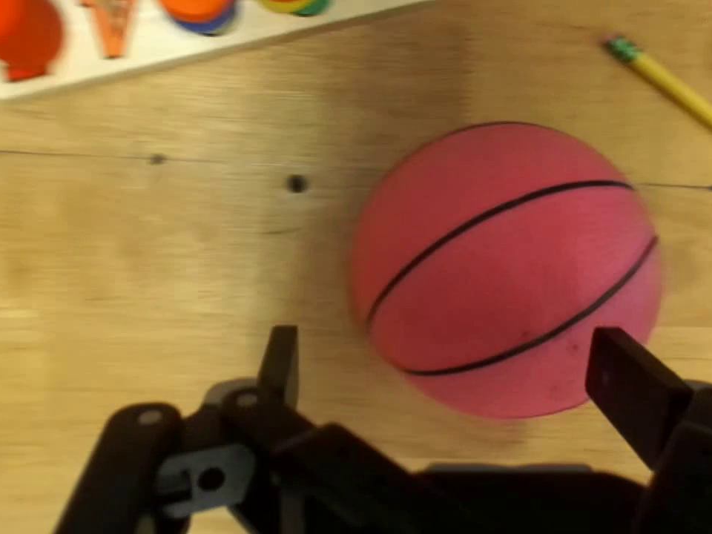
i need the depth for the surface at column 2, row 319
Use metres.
That's 0.271 m.
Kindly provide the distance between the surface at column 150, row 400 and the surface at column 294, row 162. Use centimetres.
roughly 14.5 cm
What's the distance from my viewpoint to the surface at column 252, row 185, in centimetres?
Somewhere near 27.5 cm.
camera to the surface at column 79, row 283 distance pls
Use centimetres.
Approximately 27.3 cm.
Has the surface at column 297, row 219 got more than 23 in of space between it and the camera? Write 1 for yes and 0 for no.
0
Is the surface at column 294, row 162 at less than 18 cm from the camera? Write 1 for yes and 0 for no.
0
